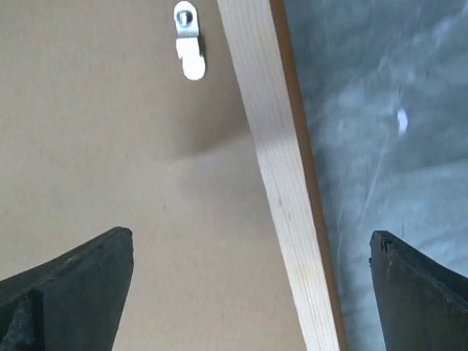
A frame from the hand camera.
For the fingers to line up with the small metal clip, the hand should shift 0.02m to the left.
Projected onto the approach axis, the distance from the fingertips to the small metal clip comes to 0.05m.
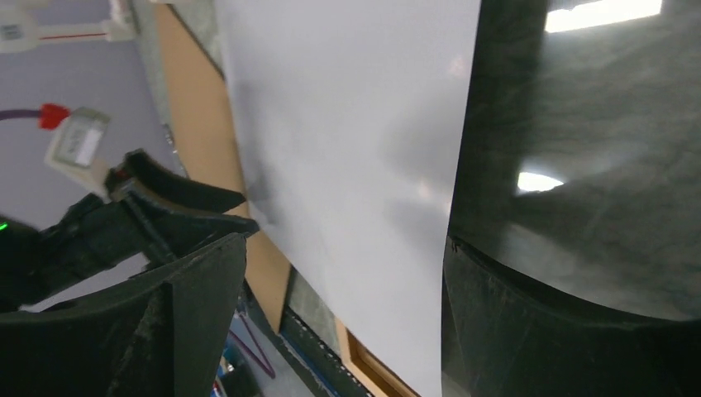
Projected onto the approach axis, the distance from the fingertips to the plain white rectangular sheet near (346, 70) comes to 0.11m.
